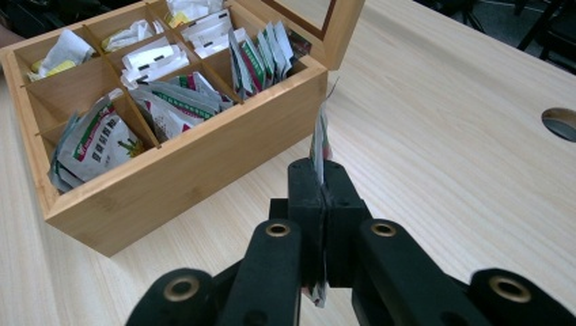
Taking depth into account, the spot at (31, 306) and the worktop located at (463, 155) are 15 inches apart.
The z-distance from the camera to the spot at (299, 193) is 3 inches.
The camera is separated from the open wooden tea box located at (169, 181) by 9 inches.
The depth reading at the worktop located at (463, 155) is 11 inches.
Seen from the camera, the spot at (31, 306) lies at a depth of 9 inches.
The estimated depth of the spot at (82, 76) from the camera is 11 inches.
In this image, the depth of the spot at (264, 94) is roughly 9 inches.
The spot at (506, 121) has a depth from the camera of 12 inches.
